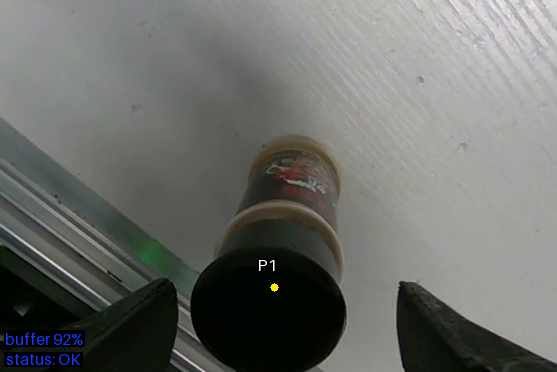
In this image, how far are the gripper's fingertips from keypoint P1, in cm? Roughly 2.8 centimetres.
